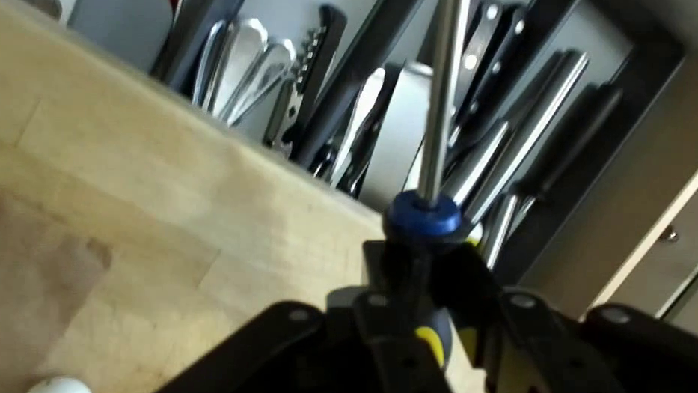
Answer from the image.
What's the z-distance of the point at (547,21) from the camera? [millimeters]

~435 millimeters

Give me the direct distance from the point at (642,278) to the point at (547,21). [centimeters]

~72.8 centimeters

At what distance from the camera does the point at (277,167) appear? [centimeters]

~23.7 centimeters

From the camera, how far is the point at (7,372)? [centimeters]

~22.9 centimeters

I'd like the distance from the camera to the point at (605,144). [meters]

~0.480 meters

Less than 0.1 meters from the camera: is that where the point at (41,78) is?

nope

